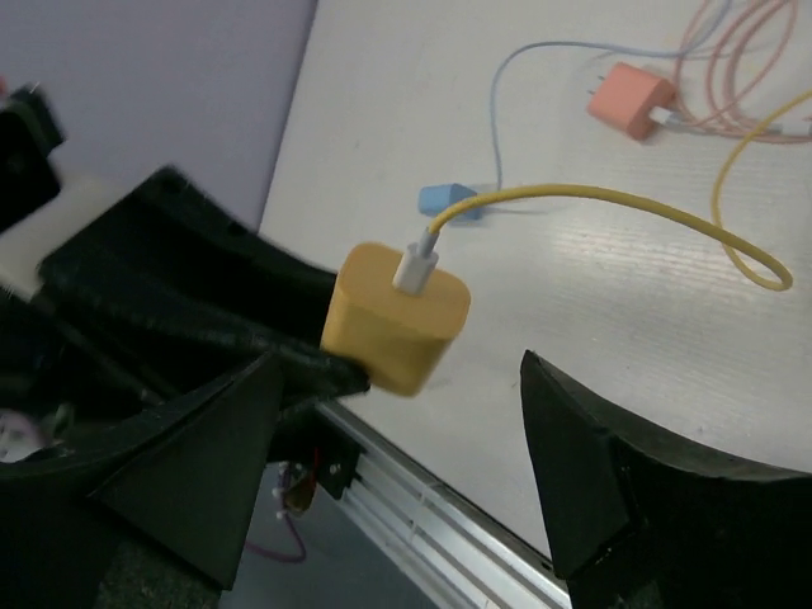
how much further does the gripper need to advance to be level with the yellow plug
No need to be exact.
About 1 cm.

